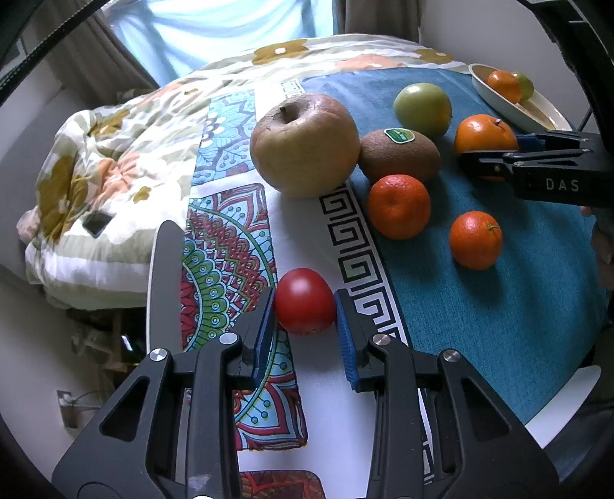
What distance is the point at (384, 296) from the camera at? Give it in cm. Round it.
about 13 cm
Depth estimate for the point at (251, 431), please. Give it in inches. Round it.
about 4 in
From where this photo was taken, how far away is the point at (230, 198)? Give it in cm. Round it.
about 18 cm
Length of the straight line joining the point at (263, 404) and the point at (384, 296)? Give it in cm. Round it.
about 9 cm
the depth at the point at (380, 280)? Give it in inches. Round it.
about 5 in
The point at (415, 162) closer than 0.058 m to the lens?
no
